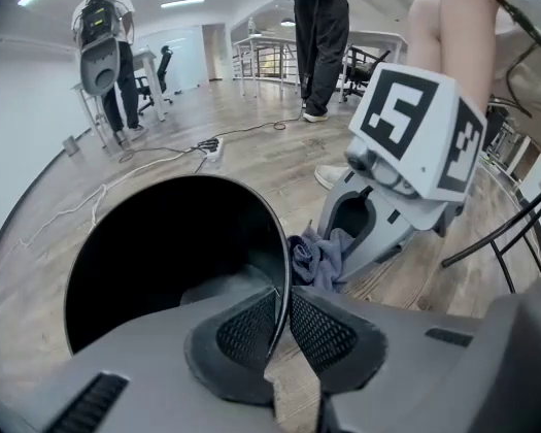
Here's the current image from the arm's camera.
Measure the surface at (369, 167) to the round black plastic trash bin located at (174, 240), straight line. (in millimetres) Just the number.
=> 239
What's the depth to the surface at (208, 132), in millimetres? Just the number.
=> 944
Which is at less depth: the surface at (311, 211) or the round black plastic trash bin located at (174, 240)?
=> round black plastic trash bin located at (174, 240)
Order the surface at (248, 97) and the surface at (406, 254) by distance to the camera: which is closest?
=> surface at (406, 254)
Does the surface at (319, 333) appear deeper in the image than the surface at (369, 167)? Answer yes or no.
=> No
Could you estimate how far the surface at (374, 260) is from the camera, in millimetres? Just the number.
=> 112
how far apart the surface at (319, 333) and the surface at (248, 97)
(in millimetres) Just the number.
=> 2318
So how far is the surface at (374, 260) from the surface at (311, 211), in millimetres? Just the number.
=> 357
